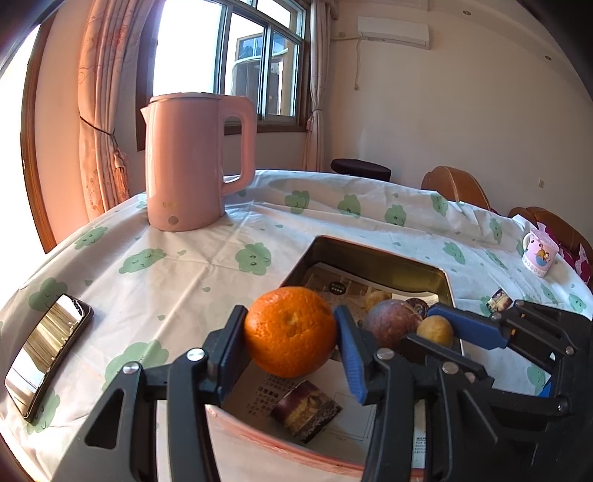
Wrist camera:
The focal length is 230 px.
which is nearer, point 461,246 or point 151,277

point 151,277

Looking at this photo, what's the depth of point 373,108? (in inches)

~77.9 inches

Work out how far point 287,158 is from the camera's viewpoint. (in inches)

~78.1 inches

Looking at this photo, what's the depth of point 155,124? (in inches)

~9.6 inches

Who is nearer to the camera, point 307,196 or point 305,330?

point 305,330

distance from point 287,158 to point 151,277? (in inches)

~78.2 inches

What's the as-the-crow-flies distance from point 155,124 to point 373,108? (in inches)

~97.6 inches

